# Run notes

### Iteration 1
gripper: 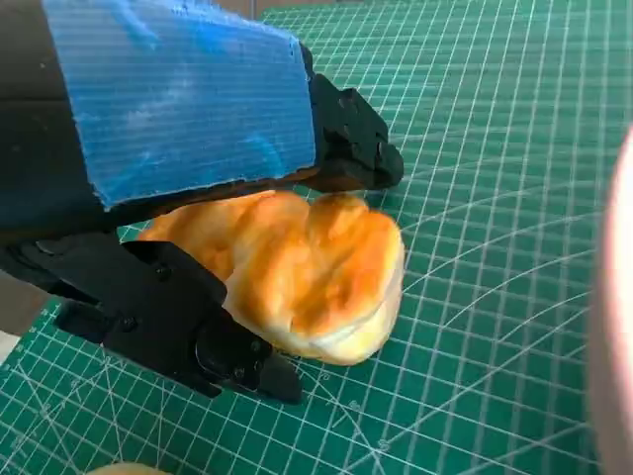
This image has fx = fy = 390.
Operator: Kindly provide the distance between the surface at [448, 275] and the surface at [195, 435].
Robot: 0.114 meters.

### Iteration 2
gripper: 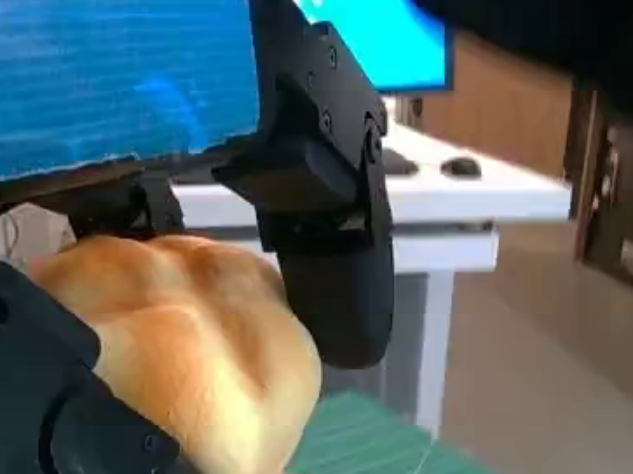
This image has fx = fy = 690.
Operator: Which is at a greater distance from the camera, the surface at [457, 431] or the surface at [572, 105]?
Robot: The surface at [572, 105].
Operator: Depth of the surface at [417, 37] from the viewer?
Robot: 1.189 meters.
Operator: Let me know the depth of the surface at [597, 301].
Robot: 2.777 meters.
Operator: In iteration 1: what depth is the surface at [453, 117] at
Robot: 0.197 meters.
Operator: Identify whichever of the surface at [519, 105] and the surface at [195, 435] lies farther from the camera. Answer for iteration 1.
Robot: The surface at [519, 105].
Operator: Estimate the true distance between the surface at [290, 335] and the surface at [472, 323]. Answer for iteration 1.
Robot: 0.068 meters.
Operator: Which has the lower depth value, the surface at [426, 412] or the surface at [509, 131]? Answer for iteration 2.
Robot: The surface at [426, 412].
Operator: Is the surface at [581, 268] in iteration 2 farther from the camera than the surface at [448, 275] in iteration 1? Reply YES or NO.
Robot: YES.
